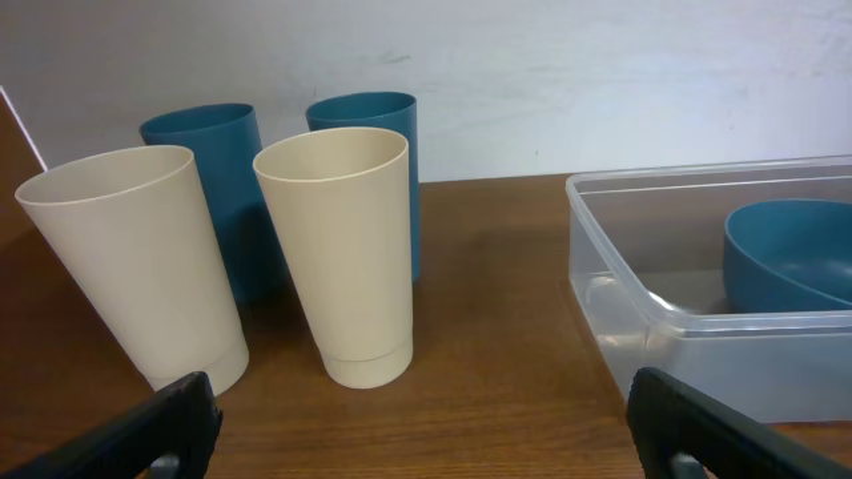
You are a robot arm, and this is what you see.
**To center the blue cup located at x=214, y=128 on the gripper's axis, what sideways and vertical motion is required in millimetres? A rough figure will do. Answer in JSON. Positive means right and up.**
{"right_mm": -160, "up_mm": 6}

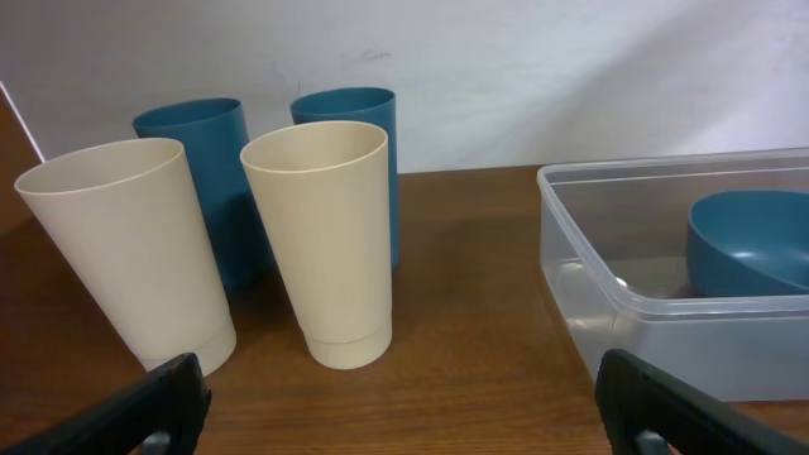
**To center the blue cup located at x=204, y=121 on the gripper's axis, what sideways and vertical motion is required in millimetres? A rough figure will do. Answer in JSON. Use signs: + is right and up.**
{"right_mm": -160, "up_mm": 6}

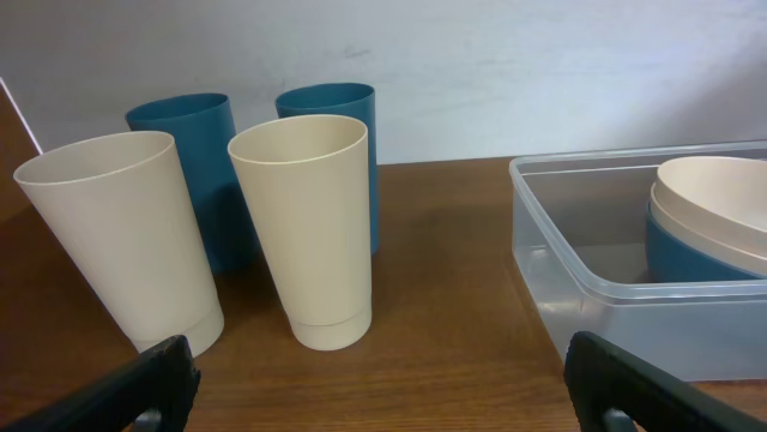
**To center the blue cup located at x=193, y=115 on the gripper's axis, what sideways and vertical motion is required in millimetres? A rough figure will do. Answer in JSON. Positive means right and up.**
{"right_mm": -160, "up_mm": 6}

